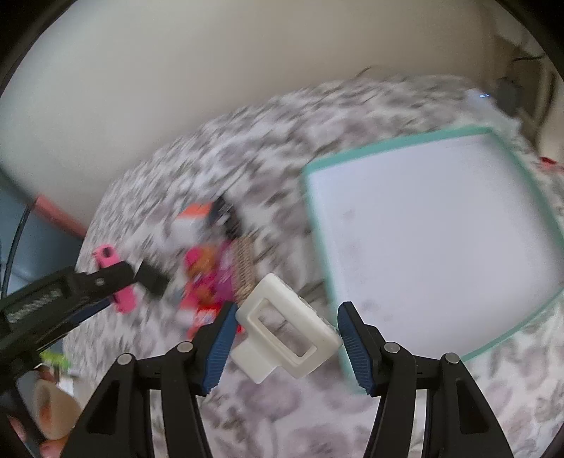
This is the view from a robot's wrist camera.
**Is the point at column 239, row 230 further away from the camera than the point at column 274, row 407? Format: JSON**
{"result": true}

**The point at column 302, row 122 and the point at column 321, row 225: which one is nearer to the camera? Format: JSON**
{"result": "point at column 321, row 225"}

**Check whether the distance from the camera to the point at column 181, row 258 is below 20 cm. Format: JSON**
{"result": false}

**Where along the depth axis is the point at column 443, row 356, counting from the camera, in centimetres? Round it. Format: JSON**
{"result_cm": 6}

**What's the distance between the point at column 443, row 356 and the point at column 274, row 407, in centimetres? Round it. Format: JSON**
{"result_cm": 17}

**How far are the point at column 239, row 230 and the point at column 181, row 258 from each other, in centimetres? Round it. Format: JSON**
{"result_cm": 11}

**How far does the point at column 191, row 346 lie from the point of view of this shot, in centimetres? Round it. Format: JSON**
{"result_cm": 7}

